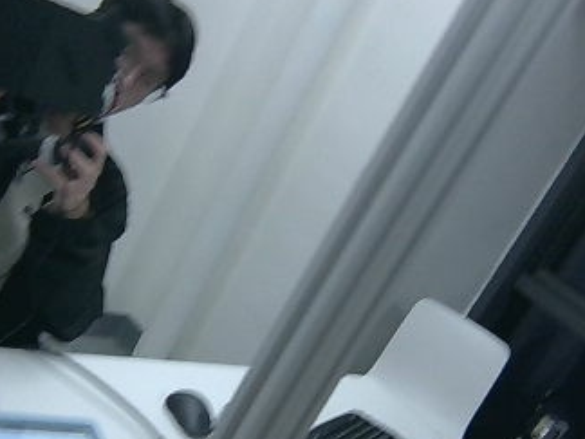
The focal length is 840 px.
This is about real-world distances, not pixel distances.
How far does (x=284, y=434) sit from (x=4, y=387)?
0.738 meters

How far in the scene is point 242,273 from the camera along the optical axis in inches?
103.60

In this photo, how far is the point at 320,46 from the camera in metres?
2.560

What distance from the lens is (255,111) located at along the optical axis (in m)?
2.589

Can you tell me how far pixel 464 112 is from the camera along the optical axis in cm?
49.1

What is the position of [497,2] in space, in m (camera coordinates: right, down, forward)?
(0.111, -0.117, 0.475)

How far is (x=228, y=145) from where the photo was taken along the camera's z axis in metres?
2.632

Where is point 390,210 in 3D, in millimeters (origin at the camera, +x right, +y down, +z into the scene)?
(59, -5, 513)

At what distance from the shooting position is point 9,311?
4.218 ft

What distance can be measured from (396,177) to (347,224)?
0.041 m

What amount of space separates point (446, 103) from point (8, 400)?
33.47 inches

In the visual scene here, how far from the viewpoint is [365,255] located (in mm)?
520

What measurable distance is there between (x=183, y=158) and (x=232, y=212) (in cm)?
25.8

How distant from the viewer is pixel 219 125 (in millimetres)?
2670

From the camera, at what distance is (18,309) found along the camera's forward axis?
1.281 m

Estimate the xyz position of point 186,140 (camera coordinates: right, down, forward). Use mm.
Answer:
(-341, -255, 2715)
